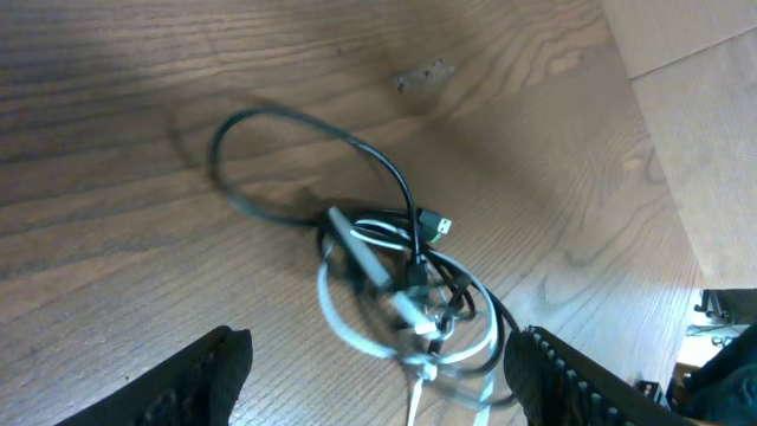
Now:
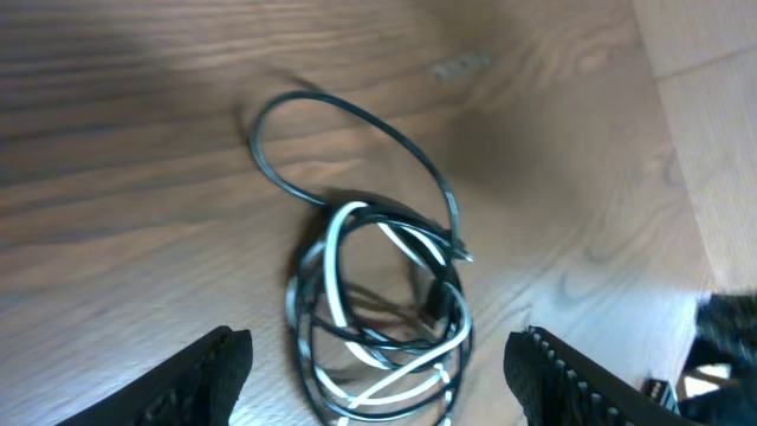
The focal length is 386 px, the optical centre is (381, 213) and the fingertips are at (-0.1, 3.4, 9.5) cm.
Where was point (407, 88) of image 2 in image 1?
[369, 100]
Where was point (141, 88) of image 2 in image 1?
[76, 114]
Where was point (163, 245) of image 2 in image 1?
[103, 276]
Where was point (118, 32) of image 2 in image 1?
[50, 58]
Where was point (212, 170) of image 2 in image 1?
[156, 196]
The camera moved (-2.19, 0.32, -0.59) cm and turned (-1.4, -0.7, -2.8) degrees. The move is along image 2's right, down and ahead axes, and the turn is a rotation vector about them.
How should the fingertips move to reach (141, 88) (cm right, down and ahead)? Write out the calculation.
In image 1: (76, 114)
Lens distortion: small
Without the rotation = (76, 114) rotated by (1.4, 0.7, 2.8) degrees = (87, 90)
Shift in x = 87 − 141 = -54 px
Pixels from centre = 87 − 381 = -294 px
Depth = (focal length × move right − pixels from centre × move ahead) / shift = (386 × (-2.19) − (-294) × (-0.59)) / (-54) = (-845.34 − 173.46) / (-54) = -1018.8 / (-54) = 18.9 cm
Right of the camera ≈ -11.9 cm
Down from the camera ≈ -6.2 cm
From the fingertips = (right, down, depth) − fingertips = (-11.9, -6.2, 18.9) − (-0.1, 3.4, 9.5) = (-11.8, -9.6, 9.4) cm
Between the fingers? no
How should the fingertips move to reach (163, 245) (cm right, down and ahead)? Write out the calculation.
In image 1: (103, 276)
Lens distortion: small
Without the rotation = (103, 276) rotated by (1.4, 0.7, 2.8) degrees = (109, 252)
Shift in x = 109 − 163 = -54 px
Pixels from centre = 109 − 381 = -272 px
Depth = (focal length × move right − pixels from centre × move ahead) / shift = (386 × (-2.19) − (-272) × (-0.59)) / (-54) = (-845.34 − 160.48) / (-54) = -1005.82 / (-54) = 18.6 cm
Right of the camera = (x − centre x) × depth / focal length = (163 − 381) × 18.6 / 386 = -10.5 cm
Down from the camera = (y − centre y) × depth / focal length = (245 − 213) × 18.6 / 386 = 1.5 cm
From the fingertips = (right, down, depth) − fingertips = (-10.5, 1.5, 18.6) − (-0.1, 3.4, 9.5) = (-10.4, -1.9, 9.1) cm
Between the fingers? no
